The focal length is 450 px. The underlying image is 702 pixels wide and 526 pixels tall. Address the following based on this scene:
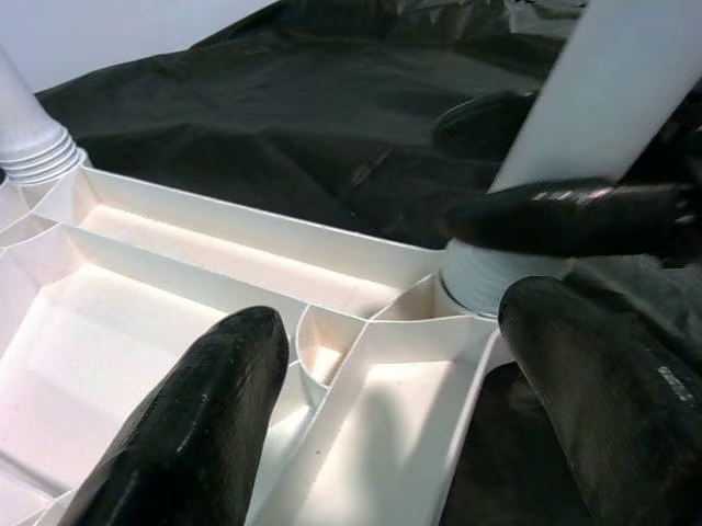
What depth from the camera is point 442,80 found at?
1.363 feet

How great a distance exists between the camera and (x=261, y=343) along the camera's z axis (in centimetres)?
8.4

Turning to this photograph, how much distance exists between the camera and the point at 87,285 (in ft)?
0.85

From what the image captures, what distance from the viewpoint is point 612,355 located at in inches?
2.70

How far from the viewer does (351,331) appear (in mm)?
208

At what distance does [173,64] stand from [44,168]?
0.775 ft

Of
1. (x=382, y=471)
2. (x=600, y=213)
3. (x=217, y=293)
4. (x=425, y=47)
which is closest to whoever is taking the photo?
(x=600, y=213)

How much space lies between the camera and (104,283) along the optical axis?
258 millimetres

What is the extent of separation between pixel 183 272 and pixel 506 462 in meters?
0.18

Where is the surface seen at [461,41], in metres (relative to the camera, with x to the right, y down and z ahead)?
(0.114, -0.237, 0.469)

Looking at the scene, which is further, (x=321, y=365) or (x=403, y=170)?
(x=403, y=170)

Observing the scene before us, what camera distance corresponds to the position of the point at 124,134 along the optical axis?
0.38m

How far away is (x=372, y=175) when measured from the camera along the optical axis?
327 mm

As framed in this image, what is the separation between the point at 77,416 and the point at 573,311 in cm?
21.4

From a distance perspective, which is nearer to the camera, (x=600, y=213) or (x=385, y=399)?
(x=600, y=213)

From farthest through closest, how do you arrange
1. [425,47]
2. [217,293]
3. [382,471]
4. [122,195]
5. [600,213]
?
1. [425,47]
2. [122,195]
3. [217,293]
4. [382,471]
5. [600,213]

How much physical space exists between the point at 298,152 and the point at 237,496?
306mm

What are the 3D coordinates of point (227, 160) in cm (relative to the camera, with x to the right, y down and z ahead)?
(-10.0, -8.1, 34.9)

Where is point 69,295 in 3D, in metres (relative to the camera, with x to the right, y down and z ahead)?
(-0.163, 0.018, 0.253)

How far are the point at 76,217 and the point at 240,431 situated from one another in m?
0.29

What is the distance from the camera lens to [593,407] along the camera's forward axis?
2.78 inches

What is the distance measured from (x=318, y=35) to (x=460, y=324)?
1.441ft
